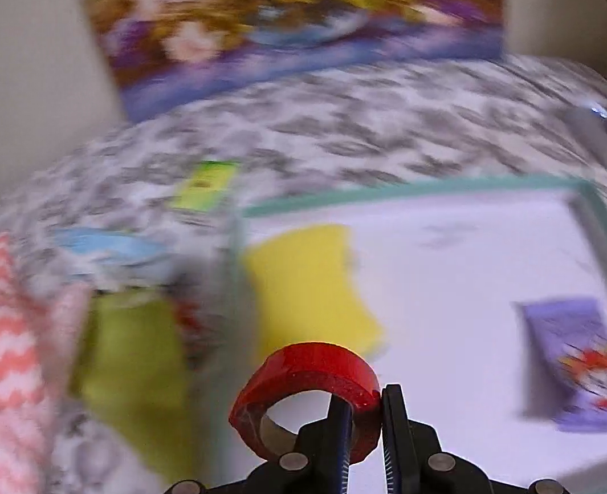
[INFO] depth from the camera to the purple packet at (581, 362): 148 mm
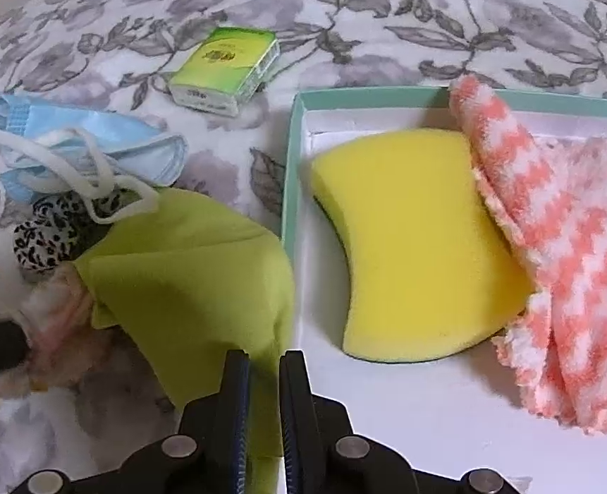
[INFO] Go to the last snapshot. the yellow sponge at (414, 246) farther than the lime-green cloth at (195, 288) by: 35 mm
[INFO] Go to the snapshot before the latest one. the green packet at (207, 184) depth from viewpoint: 321 mm
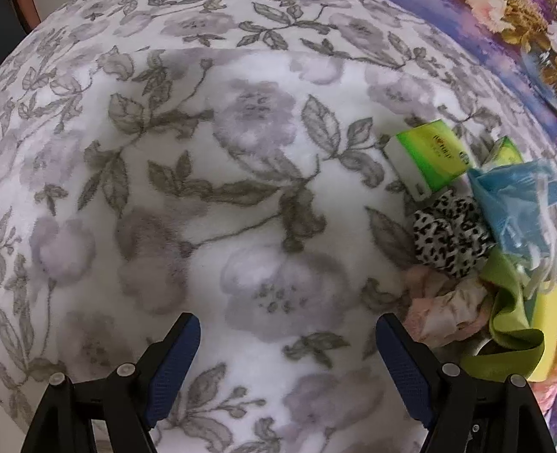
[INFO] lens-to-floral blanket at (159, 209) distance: 146 mm
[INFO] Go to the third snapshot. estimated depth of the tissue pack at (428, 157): 155 mm
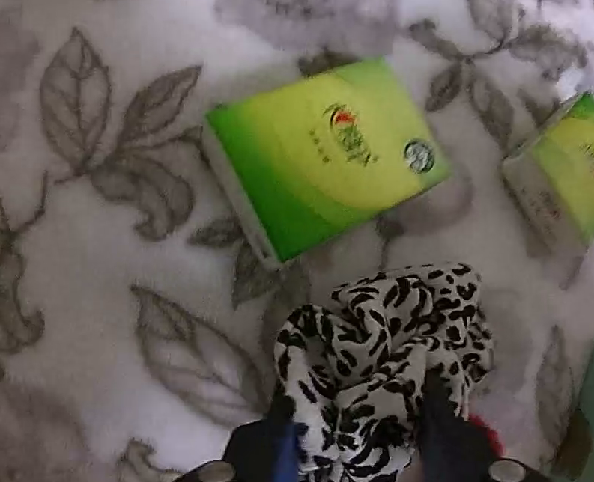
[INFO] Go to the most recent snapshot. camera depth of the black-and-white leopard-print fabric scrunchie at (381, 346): 115 mm
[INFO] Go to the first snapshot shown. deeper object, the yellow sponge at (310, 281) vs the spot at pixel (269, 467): The yellow sponge at (310, 281)
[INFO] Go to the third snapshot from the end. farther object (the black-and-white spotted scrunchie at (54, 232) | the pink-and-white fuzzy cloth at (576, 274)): The black-and-white spotted scrunchie
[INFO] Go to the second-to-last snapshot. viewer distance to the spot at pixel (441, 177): 153 mm
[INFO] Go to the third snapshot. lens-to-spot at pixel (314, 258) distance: 152 mm
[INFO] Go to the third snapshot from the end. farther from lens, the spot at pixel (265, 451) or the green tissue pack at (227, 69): The green tissue pack at (227, 69)
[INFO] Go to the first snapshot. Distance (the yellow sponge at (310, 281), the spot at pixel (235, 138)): 243 mm
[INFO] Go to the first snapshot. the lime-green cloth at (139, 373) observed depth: 208 mm
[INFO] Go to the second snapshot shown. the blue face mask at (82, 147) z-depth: 153 mm
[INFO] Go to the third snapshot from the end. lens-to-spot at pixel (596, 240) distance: 155 mm
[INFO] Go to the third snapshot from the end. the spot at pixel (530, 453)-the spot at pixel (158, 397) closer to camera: The spot at pixel (530, 453)
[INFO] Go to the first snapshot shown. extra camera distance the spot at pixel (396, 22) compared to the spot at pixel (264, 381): 296 mm
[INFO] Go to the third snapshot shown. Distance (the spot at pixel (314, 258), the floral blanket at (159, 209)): 97 mm
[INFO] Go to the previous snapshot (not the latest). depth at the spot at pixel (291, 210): 157 mm
